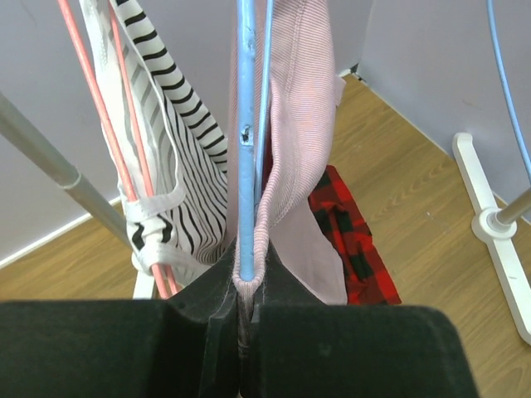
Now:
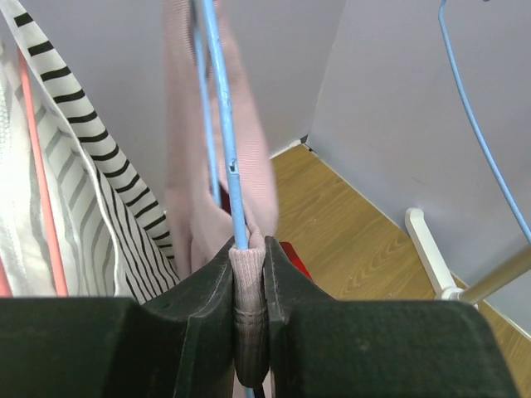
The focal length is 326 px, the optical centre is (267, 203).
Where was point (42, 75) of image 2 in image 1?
[125, 21]
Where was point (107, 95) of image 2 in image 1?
[170, 35]
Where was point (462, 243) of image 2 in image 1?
[511, 166]
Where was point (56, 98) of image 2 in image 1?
[135, 39]
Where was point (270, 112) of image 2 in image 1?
hidden
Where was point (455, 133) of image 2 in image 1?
[509, 49]
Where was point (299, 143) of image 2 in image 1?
[348, 72]
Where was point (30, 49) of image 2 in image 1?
[117, 0]
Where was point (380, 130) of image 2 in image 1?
[430, 52]
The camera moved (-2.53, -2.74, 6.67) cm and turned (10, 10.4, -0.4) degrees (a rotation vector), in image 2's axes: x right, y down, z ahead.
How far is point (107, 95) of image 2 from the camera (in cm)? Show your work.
In image 1: (170, 35)
Lens distortion: small
Corrected for the turn = (170, 35) rotated by (-10, -10.4, 0.4) degrees = (112, 92)
Parallax in x = 112 - 107 = 5 px, too small to triangulate
Depth ≈ 37.5 cm
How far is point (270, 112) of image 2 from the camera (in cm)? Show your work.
In image 1: hidden, so can't triangulate
Depth ≈ 59.5 cm
